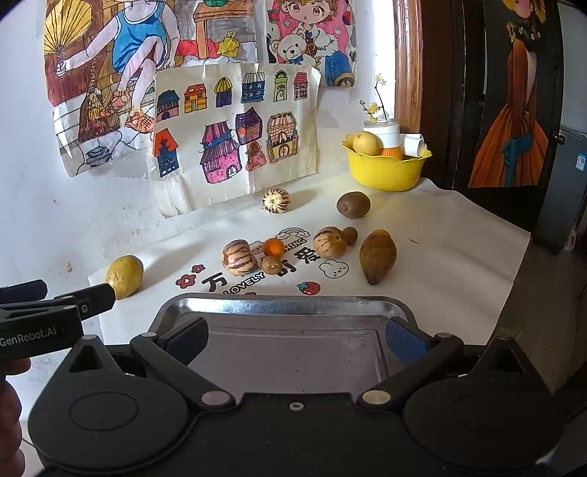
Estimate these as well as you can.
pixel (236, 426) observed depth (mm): 47
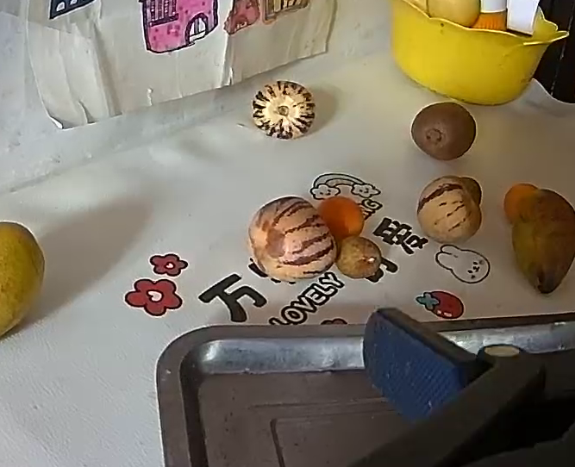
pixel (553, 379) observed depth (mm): 96
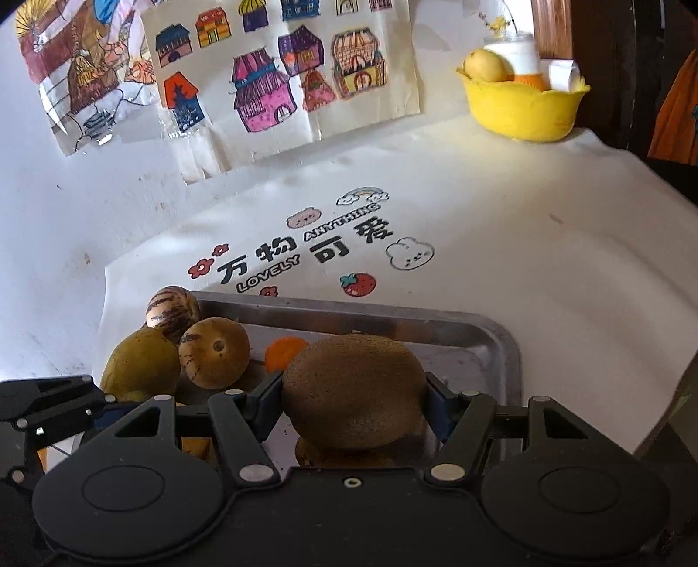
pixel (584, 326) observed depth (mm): 193
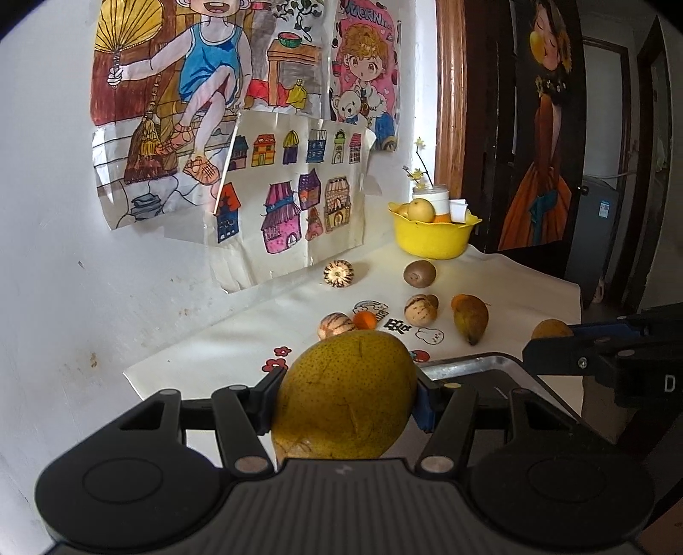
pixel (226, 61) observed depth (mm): 308
